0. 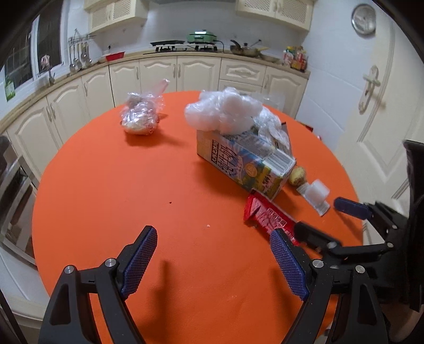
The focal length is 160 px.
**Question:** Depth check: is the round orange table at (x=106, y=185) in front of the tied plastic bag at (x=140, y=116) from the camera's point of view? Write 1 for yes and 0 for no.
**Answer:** 1

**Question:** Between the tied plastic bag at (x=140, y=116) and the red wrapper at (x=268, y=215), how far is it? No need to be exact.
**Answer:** 10 inches.

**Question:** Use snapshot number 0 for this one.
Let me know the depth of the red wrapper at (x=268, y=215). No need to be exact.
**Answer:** 7 inches.

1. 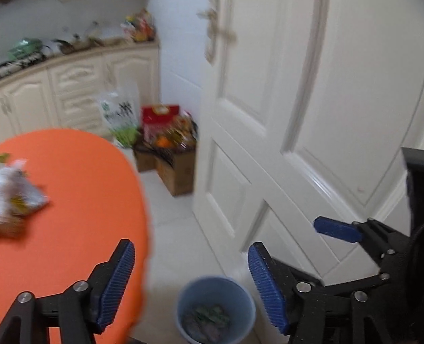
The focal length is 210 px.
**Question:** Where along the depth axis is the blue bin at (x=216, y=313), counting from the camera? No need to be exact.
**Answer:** 29 inches.

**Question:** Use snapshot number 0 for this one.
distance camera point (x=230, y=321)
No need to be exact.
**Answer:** 4 inches.

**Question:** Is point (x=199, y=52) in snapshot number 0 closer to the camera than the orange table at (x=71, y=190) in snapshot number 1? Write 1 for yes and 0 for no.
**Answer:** 0

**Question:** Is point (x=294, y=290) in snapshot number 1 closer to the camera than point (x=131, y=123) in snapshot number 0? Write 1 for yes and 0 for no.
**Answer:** 1

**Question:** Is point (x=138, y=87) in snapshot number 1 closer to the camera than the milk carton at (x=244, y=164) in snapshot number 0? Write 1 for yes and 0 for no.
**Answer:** 0

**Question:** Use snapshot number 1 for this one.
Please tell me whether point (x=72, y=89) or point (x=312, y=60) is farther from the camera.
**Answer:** Point (x=72, y=89).

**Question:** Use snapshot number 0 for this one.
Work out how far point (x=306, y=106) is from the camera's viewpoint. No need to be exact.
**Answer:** 50 inches.

